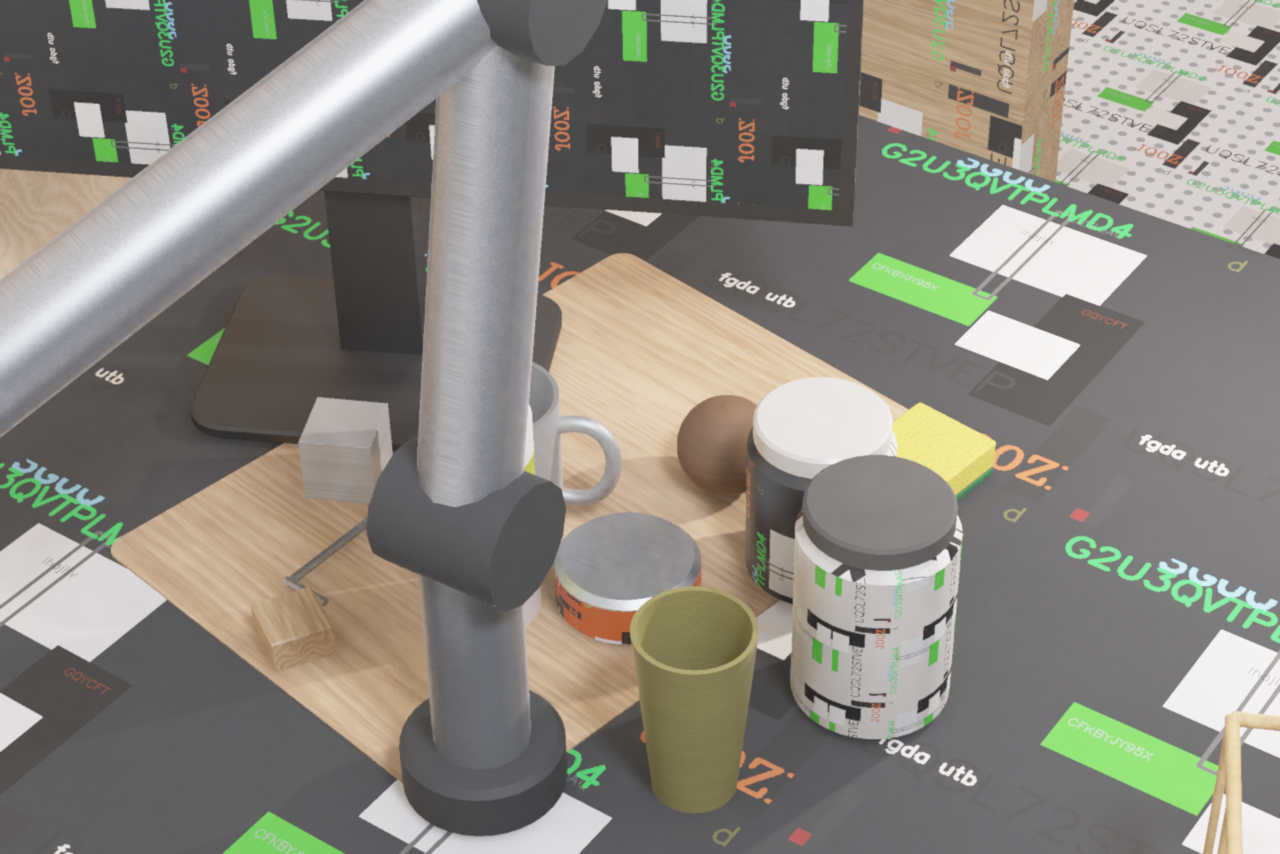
### How far apart are the block near (293,629) and the ball near (717,444) in real space, point to point?
about 0.28 meters

### How much distance separates the camera from the jar near (875,596)?
about 1.35 meters

### I want to know how far the cube near (344,449) is from the camera.
about 1.56 meters

### From pixel (197,829), how far is the jar near (875,596)?
about 0.38 meters

